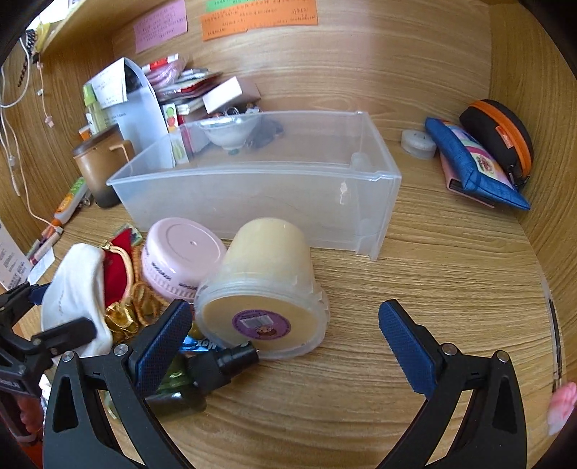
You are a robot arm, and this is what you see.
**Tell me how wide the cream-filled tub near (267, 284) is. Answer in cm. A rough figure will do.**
6 cm

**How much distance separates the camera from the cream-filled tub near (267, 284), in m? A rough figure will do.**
0.09 m

